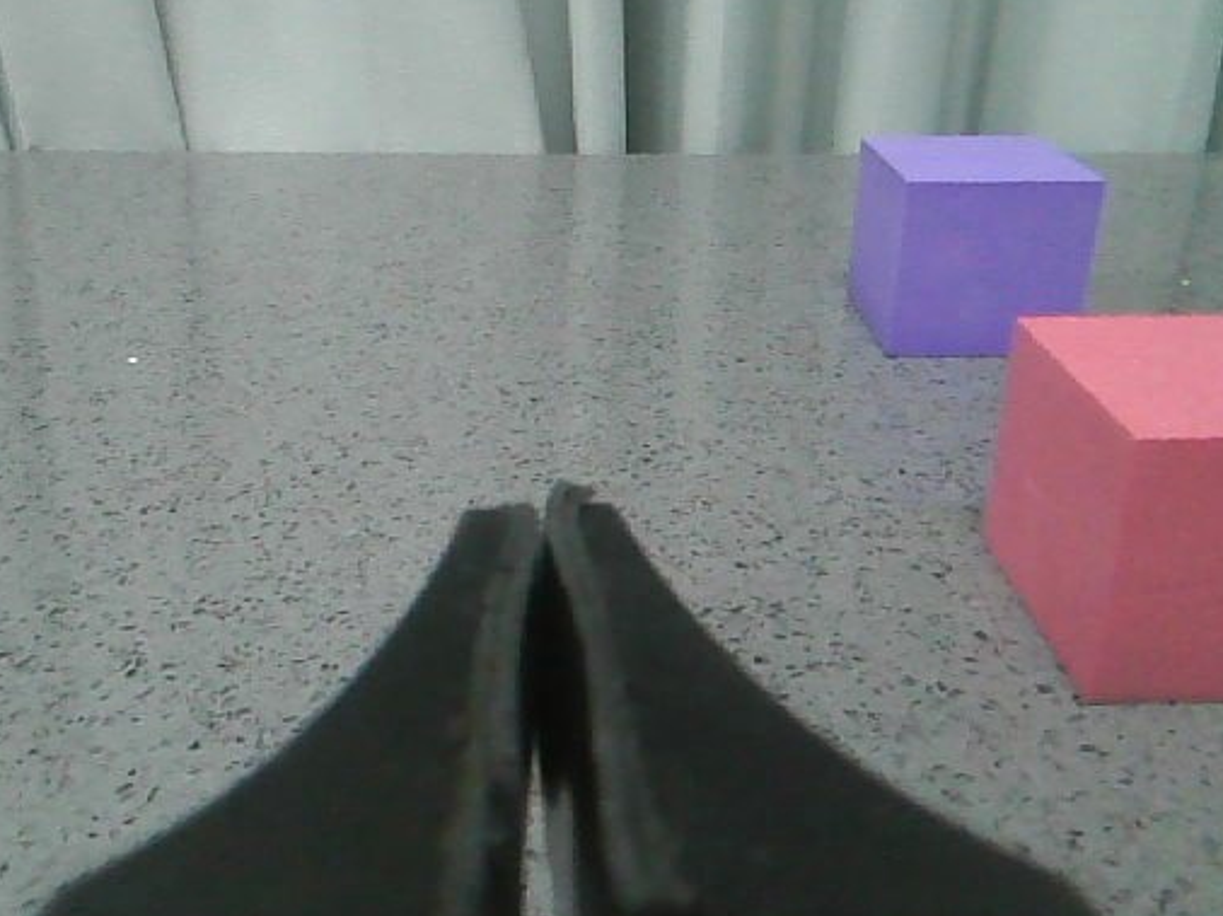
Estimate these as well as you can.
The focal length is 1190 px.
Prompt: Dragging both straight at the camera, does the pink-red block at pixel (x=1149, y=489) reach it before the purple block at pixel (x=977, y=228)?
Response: yes

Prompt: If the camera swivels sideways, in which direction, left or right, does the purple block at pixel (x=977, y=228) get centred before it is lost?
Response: right

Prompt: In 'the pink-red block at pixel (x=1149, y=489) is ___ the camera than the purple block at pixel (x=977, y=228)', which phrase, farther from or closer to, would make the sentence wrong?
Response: farther from

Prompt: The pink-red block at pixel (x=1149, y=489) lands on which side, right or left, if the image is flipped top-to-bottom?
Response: right

